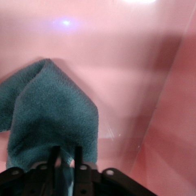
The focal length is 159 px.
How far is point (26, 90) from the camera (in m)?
0.14
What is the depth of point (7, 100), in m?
0.16
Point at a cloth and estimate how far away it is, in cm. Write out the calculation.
Pixel: (50, 110)
Edge pixels: (6, 162), (83, 91)
Apparent size = √((83 - 6)² + (162 - 91)²) = 105 px
Actual size ≈ 10.5 cm
Distance from the camera = focal length × actual size / apparent size = 159 × 10.5 / 105 = 15.9 cm
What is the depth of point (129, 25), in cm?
14.6
